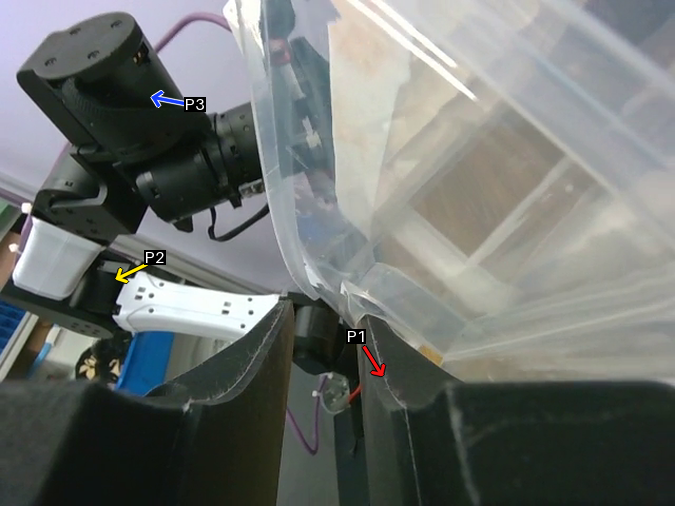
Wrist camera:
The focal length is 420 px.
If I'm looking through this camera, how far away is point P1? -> 8.2 centimeters.
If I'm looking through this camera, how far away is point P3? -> 22.9 centimeters.
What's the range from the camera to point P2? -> 47.4 centimeters.
